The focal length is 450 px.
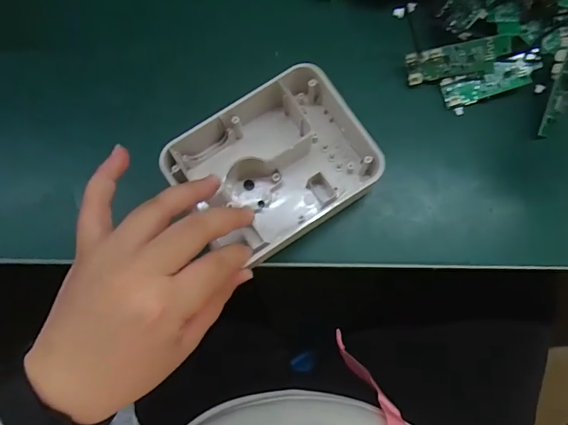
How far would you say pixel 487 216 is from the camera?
1.098ft

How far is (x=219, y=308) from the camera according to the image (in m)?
0.280

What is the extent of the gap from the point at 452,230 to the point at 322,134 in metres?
0.119

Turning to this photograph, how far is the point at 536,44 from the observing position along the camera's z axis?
332mm

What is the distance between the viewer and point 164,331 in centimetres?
23.2

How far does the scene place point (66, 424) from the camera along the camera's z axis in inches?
9.45

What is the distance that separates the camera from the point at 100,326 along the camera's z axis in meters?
0.239

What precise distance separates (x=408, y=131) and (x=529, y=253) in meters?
0.126

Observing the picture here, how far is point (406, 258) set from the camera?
1.078 ft

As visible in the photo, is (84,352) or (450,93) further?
(450,93)

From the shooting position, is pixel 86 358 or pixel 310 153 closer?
pixel 86 358

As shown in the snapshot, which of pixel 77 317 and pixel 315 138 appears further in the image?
pixel 315 138

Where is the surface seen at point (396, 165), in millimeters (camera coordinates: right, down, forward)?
(84, -35, 335)

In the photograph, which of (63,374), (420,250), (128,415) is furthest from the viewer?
(128,415)

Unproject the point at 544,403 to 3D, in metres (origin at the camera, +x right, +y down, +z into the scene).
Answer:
(0.358, 0.263, 0.617)

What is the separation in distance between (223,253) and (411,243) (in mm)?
144

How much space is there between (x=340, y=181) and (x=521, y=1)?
191mm

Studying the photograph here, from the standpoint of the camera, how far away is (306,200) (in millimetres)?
328

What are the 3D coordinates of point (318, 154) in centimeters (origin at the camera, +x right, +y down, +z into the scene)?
(2.6, -4.4, 33.5)

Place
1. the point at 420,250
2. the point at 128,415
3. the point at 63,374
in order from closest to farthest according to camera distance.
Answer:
the point at 63,374 < the point at 420,250 < the point at 128,415

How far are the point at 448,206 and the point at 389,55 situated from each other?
0.427 ft

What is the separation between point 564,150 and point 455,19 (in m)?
0.129

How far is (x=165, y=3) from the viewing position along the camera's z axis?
438 mm
